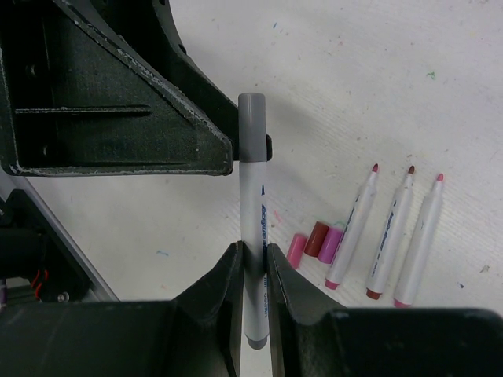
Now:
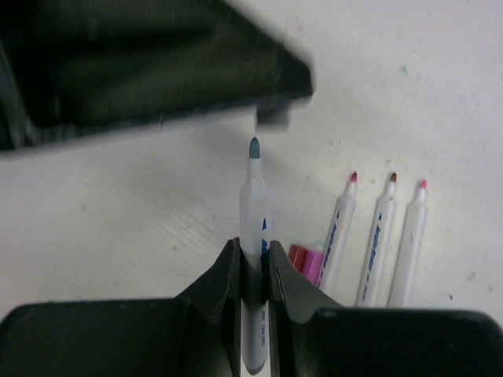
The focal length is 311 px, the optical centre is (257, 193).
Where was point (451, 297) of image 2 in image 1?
[462, 286]
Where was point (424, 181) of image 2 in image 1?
[441, 175]
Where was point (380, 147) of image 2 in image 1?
[403, 143]
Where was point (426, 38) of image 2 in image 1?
[457, 45]
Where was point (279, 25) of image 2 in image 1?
[323, 41]
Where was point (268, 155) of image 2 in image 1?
[304, 147]
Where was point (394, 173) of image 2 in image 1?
[412, 167]
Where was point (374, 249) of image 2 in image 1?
[386, 231]
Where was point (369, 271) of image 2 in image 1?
[380, 250]
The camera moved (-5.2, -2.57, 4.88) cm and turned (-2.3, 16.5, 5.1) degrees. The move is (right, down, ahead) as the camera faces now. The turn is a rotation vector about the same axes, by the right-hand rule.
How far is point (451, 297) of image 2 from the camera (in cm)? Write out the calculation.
Same point in image 1: (462, 286)
Lens distortion: small
Without the rotation = (462, 286) rotated by (2.3, -16.5, -5.1) degrees = (356, 249)
Parallax in x = 356 - 451 = -95 px
Pixels from centre = 356 - 257 = 99 px
Depth = (focal length · move right - pixels from centre · move ahead) / parallax = (311 · (-5.2) - 99 · 4.88) / (-95) = (-1617.2 - 483.12) / (-95) = -2100.32 / (-95) = 22.1 cm
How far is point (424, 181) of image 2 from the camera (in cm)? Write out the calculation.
Same point in image 1: (441, 175)
Lens distortion: small
Without the rotation = (441, 175) rotated by (2.3, -16.5, -5.1) degrees = (333, 154)
Parallax in x = 333 - 424 = -91 px
Pixels from centre = 333 - 257 = 76 px
Depth = (focal length · move right - pixels from centre · move ahead) / parallax = (311 · (-5.2) - 76 · 4.88) / (-91) = (-1617.2 - 370.88) / (-91) = -1988.08 / (-91) = 21.8 cm
